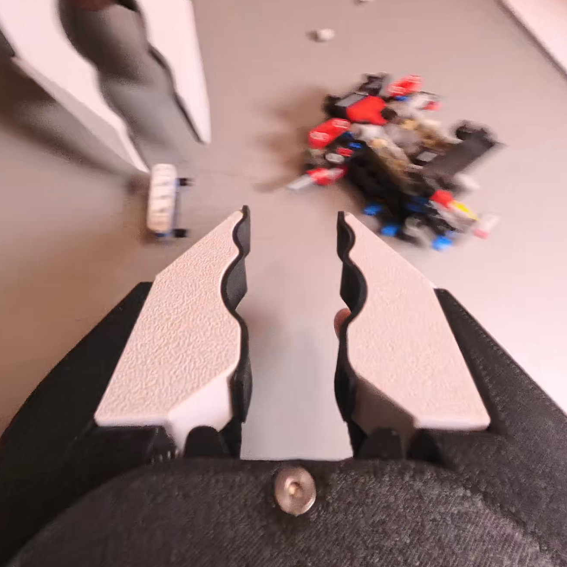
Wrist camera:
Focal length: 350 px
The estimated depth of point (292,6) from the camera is 0.246 metres.
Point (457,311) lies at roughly 0.085 metres from the camera.
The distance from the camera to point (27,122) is 0.202 metres.
